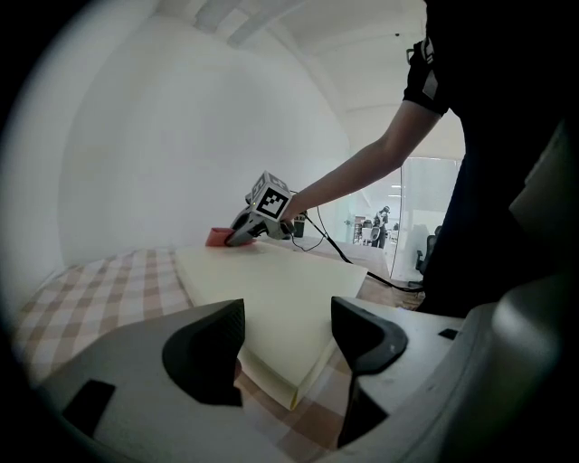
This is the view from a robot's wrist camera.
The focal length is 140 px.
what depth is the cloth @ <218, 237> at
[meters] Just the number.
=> 0.309
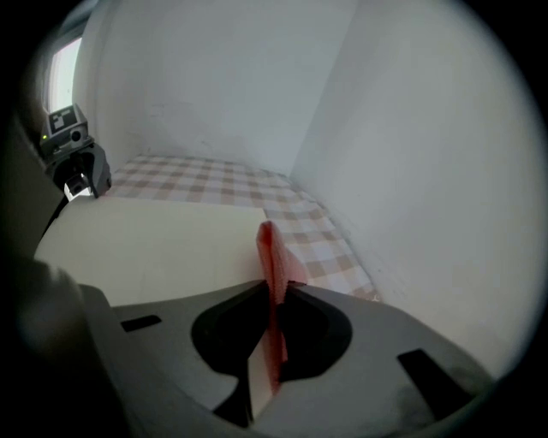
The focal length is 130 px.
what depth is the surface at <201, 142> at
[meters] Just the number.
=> 0.427
